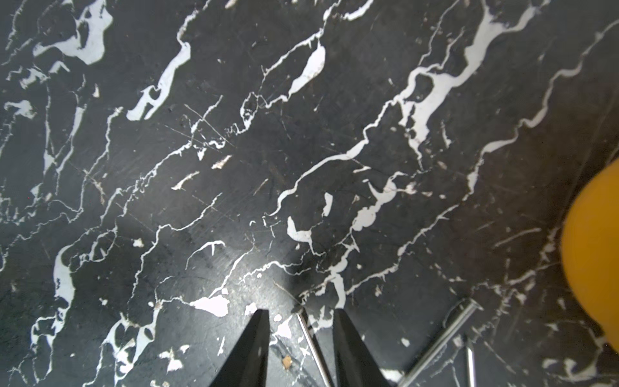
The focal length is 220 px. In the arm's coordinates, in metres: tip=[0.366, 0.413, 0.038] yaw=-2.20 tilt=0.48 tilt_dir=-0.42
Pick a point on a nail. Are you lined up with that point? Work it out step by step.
Nail: pixel (311, 342)
Spot straight below the gripper: (306, 296)
Offset right in the picture ≈ 0.003 m
Offset up in the picture ≈ -0.023 m
Picture right, in the arm's axes = (cos(yaw), sin(yaw)) = (cos(-2.20), sin(-2.20)) = (-0.589, -0.808)
Picture up, in the arm's axes = (-sin(yaw), cos(yaw)) = (0.808, -0.589)
Move = offset right × picture right + offset up × picture up = 0.003 × (-0.589, -0.808) + (-0.023) × (0.808, -0.589) = (-0.020, 0.011) m
Goal = tip + move = (0.366, 0.413) + (-0.020, 0.011) = (0.346, 0.424) m
Distance to move = √((-0.020)² + 0.011²) = 0.023 m
Lined up (within 0.02 m)? 0.023 ≥ 0.02, so no
